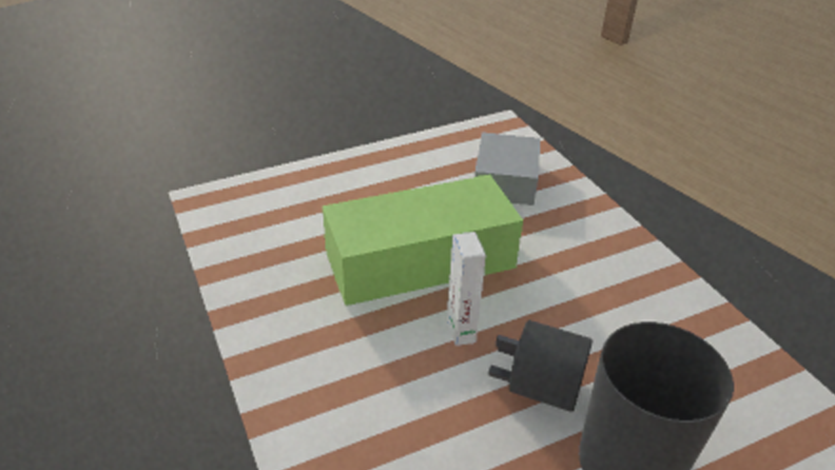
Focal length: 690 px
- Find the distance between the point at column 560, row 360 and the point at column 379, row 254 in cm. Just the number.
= 14.6
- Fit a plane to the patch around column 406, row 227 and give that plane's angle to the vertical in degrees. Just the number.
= 90
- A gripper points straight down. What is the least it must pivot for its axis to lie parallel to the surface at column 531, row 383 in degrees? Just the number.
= 0
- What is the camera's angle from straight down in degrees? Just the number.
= 50
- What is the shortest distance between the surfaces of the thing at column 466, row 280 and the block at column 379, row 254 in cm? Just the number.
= 3.8
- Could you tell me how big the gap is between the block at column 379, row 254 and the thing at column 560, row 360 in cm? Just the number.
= 7.7
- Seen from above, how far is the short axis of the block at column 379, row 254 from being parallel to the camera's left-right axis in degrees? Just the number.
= 70
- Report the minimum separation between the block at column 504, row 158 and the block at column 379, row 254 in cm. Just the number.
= 2.9
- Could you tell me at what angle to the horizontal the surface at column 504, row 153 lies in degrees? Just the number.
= 0
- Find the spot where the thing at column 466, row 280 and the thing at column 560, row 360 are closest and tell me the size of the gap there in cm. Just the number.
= 1.8
